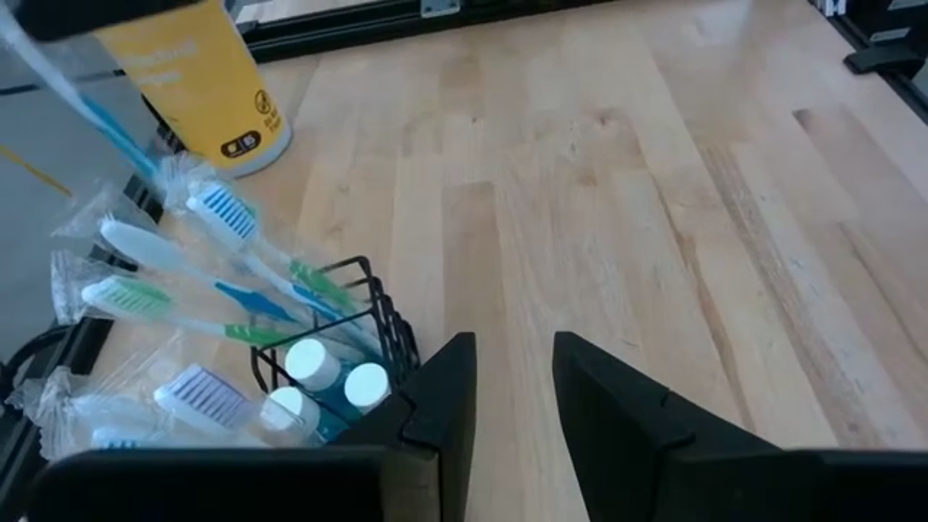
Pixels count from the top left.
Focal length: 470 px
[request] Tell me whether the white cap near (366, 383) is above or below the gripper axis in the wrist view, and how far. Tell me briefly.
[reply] Just 79 mm down.
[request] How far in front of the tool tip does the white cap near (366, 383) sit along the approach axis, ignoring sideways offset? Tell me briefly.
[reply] Around 102 mm to go.
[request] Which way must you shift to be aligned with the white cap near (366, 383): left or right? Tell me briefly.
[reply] Left, as far as I can tell.
